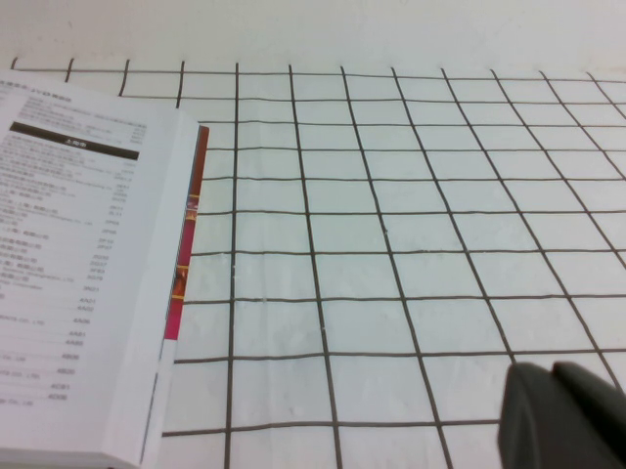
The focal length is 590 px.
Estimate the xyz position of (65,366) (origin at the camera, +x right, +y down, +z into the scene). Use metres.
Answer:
(-0.115, 0.056, 0.279)

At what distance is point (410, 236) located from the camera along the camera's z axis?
15.16 inches

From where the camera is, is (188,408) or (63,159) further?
(63,159)

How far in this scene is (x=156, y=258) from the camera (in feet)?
1.112

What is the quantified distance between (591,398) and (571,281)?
0.290m

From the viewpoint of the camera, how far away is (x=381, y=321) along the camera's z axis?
1.071ft

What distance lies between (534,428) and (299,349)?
0.219 metres

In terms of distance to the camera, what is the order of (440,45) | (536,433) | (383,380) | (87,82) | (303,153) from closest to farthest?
(536,433) → (383,380) → (303,153) → (87,82) → (440,45)

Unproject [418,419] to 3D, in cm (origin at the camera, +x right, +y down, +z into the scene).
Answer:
(5.1, 8.2, 28.2)

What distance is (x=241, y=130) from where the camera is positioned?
0.469m

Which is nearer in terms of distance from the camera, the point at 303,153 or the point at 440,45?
the point at 303,153

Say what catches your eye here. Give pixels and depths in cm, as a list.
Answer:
- book (77,243): 33.9 cm

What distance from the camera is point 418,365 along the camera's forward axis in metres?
0.306

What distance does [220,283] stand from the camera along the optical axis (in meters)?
0.339

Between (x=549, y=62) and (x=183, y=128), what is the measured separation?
36.8 centimetres

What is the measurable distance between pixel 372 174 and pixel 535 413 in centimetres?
35.0

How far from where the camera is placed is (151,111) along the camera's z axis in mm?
460

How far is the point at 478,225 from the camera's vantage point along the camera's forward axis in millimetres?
400
